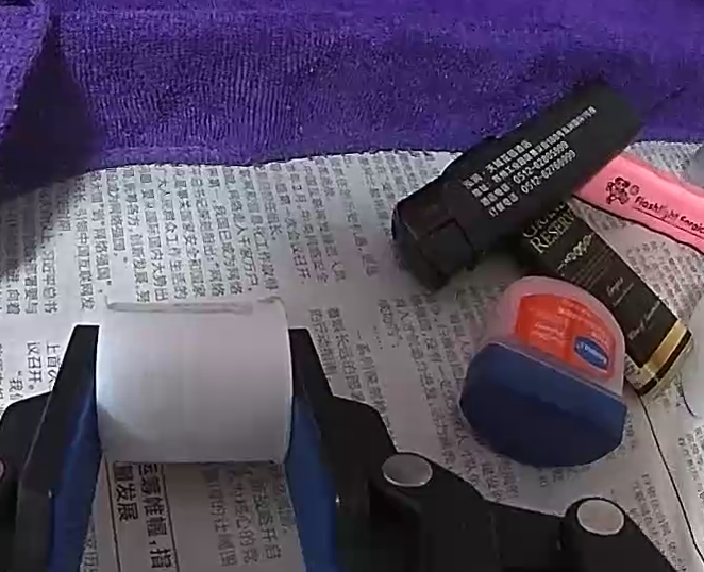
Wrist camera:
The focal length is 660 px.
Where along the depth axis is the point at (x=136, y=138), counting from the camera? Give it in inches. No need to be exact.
6
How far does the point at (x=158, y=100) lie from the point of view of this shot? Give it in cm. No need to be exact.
14
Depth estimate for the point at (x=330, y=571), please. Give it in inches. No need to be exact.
3
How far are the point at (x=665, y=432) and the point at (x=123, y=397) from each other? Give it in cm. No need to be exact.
13
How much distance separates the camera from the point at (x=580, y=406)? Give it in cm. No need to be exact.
12
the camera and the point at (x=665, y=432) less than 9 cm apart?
No.
